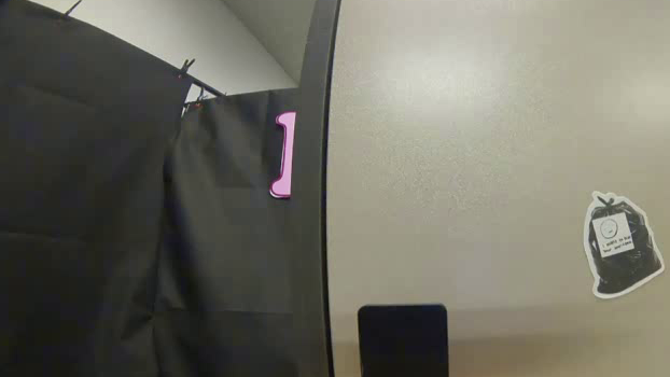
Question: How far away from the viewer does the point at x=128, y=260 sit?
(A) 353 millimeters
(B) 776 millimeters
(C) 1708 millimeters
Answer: (B)

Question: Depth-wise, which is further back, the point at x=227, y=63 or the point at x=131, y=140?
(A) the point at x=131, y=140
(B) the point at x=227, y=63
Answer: (B)

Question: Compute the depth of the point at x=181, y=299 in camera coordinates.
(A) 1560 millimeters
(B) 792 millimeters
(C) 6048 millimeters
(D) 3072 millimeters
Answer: (B)

